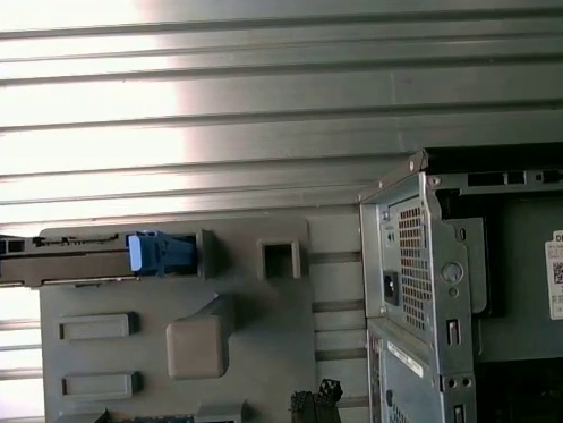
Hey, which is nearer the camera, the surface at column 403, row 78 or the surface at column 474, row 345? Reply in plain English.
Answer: Should be the surface at column 474, row 345.
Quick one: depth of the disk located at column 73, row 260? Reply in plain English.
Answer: That's 212 mm.
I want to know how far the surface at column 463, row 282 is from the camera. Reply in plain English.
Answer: It's about 197 mm away.
